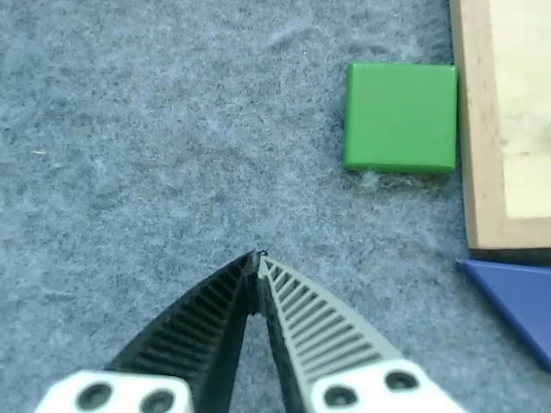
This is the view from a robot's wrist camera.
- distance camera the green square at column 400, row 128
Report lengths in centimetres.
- 12.3 centimetres
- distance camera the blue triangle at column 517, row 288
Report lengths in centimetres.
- 11.7 centimetres
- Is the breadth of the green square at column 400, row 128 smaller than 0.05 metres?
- yes
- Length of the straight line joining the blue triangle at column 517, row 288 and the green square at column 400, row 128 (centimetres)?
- 6.0 centimetres
